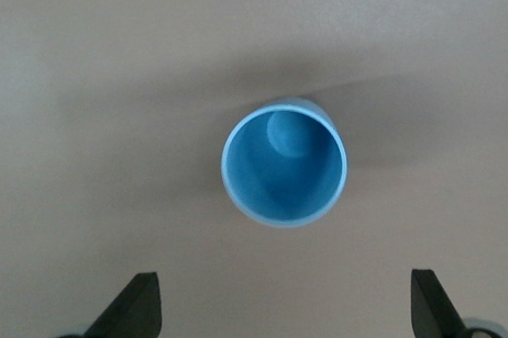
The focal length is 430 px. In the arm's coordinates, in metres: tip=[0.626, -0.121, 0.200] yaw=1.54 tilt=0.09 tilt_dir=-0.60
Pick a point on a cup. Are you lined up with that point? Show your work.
Cup: pixel (284, 165)
Where the gripper would land: (310, 147)
Gap right in the picture ≈ -0.022 m
Gap up in the picture ≈ -0.012 m
Picture right, in the arm's axes = (cos(yaw), sin(yaw)) = (cos(1.54), sin(1.54)) = (0.031, 1.000)
Picture up, in the arm's axes = (-sin(yaw), cos(yaw)) = (-1.000, 0.031)
Move = gap right × picture right + gap up × picture up = -0.022 × (0.031, 1.000) + (-0.012) × (-1.000, 0.031) = (0.011, -0.022) m
Goal = tip + move = (0.626, -0.121) + (0.011, -0.022) = (0.637, -0.143) m
Distance to move = √(0.011² + (-0.022)²) = 0.025 m
Lined up (within 0.02 m)? 0.025 ≥ 0.02, so no
